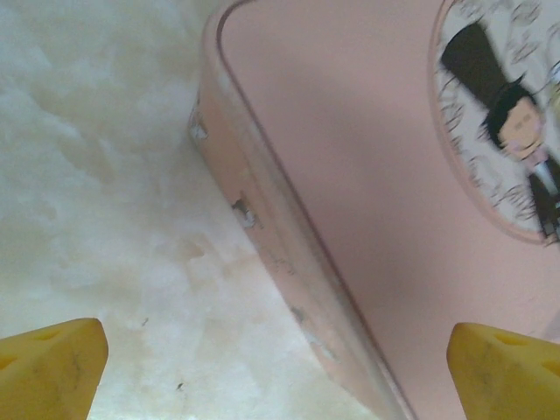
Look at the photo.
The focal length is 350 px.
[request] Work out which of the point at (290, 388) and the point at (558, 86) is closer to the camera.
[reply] The point at (558, 86).
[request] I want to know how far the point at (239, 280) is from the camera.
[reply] 7 inches.
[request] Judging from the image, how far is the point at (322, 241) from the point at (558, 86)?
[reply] 5 inches.
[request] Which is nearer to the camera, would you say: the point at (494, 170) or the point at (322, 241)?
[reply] The point at (322, 241).
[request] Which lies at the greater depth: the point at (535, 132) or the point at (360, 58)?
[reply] The point at (535, 132).
